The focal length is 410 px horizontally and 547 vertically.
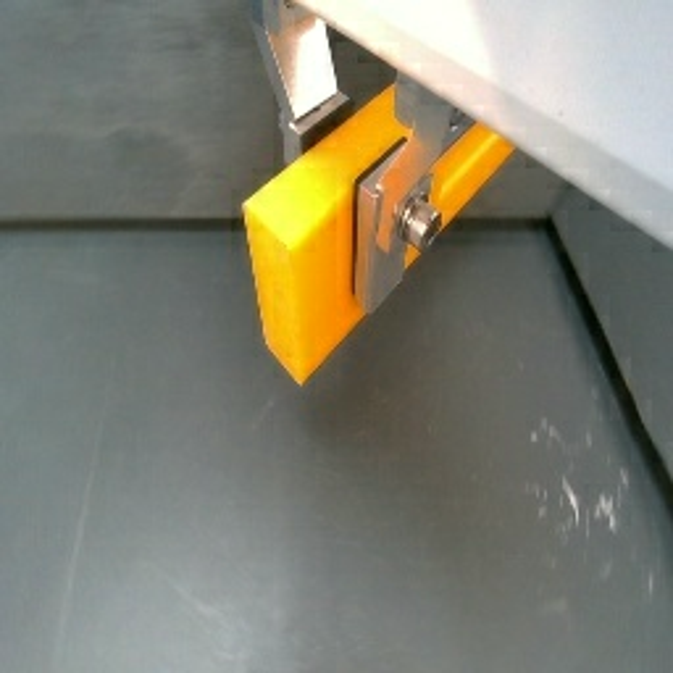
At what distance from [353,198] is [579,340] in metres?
0.166

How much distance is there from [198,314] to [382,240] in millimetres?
124

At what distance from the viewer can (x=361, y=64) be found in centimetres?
23.0

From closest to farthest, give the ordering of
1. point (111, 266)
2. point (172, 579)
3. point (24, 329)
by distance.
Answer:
point (172, 579) → point (24, 329) → point (111, 266)

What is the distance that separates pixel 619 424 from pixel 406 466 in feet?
0.360

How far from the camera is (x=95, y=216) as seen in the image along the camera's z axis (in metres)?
0.232

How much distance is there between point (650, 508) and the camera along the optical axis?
7.11 inches

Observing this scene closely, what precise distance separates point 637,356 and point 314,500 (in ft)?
0.543

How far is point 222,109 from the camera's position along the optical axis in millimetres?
228

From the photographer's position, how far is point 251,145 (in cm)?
23.2

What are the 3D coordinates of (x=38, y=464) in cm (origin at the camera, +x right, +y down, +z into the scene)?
(-12.4, 4.1, 17.4)

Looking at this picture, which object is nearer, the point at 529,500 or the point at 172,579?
the point at 172,579

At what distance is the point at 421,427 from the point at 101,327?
0.540 ft

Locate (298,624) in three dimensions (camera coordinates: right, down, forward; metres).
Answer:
(-0.011, 0.081, 0.152)

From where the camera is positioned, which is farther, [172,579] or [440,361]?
[440,361]

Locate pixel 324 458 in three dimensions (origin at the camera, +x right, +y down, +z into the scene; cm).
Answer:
(-0.2, 4.1, 18.3)

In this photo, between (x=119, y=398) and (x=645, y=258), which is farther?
(x=645, y=258)

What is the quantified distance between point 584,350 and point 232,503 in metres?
0.191

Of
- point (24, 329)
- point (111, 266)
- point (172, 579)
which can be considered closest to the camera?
point (172, 579)

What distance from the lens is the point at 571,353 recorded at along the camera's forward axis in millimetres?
218

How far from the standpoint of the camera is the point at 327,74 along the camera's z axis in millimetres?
133

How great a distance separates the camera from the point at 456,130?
10.5 cm

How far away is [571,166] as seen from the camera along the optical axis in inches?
2.52
